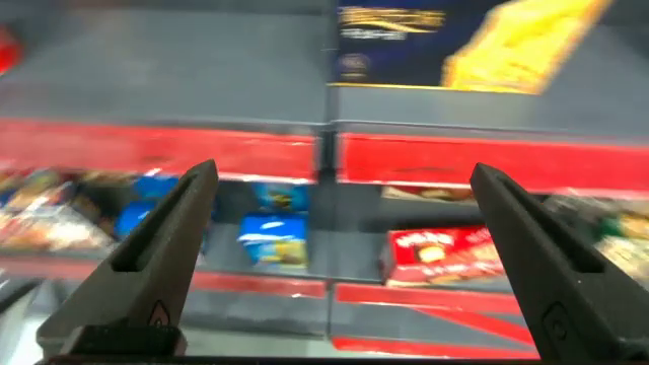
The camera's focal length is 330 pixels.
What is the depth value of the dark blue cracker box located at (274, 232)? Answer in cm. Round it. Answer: Approximately 46 centimeters.
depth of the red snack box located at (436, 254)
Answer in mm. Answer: Approximately 457 millimeters.
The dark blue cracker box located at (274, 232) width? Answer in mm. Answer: Approximately 94 millimeters.
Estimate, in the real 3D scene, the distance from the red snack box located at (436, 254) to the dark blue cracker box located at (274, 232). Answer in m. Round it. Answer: Approximately 0.23 meters.
